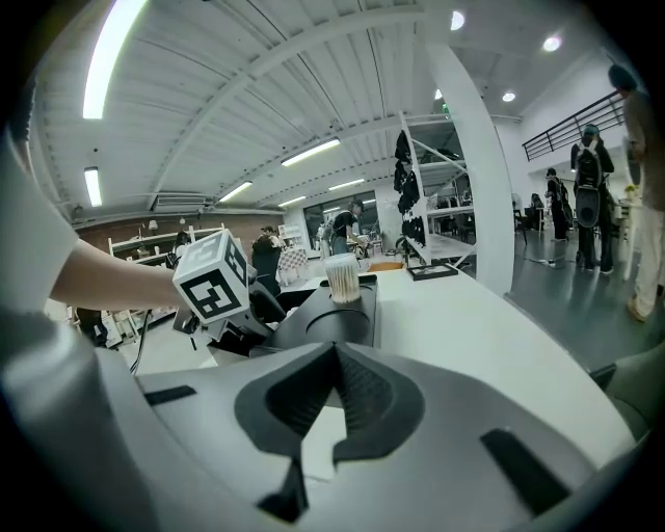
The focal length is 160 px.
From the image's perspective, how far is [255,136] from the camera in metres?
2.124

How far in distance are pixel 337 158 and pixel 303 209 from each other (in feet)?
7.037

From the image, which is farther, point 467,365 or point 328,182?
point 328,182

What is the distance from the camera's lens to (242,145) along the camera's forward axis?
225.9 cm

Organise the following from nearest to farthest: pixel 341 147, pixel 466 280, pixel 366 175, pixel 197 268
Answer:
1. pixel 197 268
2. pixel 466 280
3. pixel 341 147
4. pixel 366 175

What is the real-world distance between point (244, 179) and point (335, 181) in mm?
2714

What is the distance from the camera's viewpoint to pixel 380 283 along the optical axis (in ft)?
1.742

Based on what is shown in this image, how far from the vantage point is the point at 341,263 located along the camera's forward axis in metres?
0.248

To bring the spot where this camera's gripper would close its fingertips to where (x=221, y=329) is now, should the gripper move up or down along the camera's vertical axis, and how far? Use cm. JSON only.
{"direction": "down", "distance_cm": 2.6}

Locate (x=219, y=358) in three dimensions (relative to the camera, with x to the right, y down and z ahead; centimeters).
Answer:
(-18.6, 15.0, 19.6)

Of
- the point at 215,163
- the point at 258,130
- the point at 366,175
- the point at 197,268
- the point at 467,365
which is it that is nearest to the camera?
the point at 197,268

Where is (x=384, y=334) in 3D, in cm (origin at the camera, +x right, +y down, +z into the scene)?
(9.2, 12.7, 27.2)

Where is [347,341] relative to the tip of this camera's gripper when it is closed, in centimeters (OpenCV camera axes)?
(2.0, 3.0, 5.5)

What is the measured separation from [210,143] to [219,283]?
133.19 inches

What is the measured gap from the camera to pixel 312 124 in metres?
2.185

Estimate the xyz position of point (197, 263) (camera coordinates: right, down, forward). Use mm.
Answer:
(-143, -2, 132)

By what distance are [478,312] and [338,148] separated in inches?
160.41

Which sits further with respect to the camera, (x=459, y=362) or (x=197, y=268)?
(x=459, y=362)

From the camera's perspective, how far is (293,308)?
422 mm

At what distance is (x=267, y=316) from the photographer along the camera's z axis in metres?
0.276

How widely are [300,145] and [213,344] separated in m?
3.779

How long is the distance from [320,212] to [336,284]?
5274 millimetres

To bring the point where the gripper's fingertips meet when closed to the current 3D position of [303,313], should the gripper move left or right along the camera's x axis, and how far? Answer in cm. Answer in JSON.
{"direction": "left", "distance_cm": 4.5}

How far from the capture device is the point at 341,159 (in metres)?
3.777

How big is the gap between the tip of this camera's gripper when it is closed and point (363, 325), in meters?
0.090

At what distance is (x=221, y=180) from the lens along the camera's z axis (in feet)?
10.412

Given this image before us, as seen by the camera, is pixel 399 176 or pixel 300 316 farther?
pixel 399 176
